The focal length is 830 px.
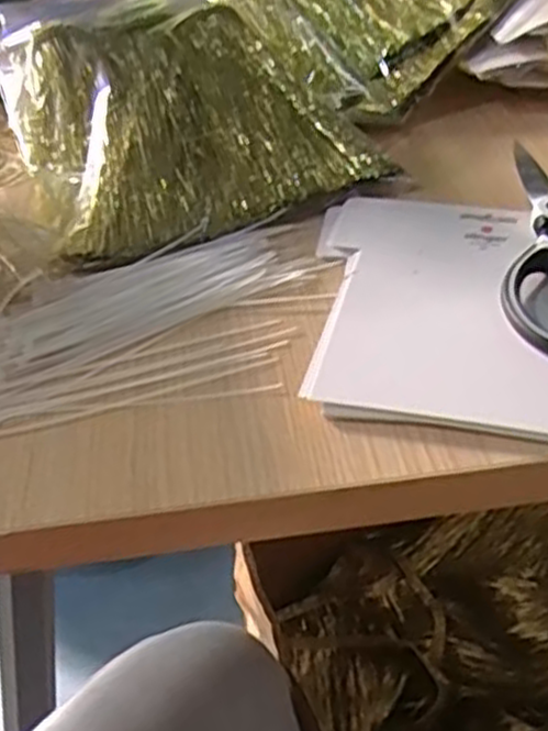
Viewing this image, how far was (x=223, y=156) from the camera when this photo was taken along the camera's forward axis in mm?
488

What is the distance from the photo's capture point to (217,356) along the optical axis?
397mm

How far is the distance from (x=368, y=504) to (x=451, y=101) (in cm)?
35.2

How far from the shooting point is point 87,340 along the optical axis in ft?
1.32

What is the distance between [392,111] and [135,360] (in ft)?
0.92

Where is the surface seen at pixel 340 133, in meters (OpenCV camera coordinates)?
(0.042, -0.143, 0.517)

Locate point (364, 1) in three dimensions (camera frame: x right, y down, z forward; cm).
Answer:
(6.5, -26.3, 60.6)

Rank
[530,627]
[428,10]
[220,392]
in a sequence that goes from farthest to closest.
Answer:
[530,627] → [428,10] → [220,392]

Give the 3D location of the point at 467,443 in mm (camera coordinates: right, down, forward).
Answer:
(79, 32, 340)

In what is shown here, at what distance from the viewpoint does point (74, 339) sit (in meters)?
0.40

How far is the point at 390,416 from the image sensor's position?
35.2 centimetres

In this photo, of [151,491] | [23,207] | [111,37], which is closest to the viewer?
[151,491]

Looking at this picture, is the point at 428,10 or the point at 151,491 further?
the point at 428,10

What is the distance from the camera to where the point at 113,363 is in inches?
15.47

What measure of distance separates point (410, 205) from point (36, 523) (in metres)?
0.28

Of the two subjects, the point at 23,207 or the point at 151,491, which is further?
the point at 23,207

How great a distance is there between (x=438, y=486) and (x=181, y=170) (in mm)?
244

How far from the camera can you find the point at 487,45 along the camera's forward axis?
0.57 meters

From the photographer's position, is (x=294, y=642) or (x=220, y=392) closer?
(x=220, y=392)

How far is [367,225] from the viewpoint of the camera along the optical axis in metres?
0.47

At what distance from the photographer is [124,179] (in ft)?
1.55

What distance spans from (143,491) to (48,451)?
0.05 m

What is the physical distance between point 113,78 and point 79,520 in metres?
0.29
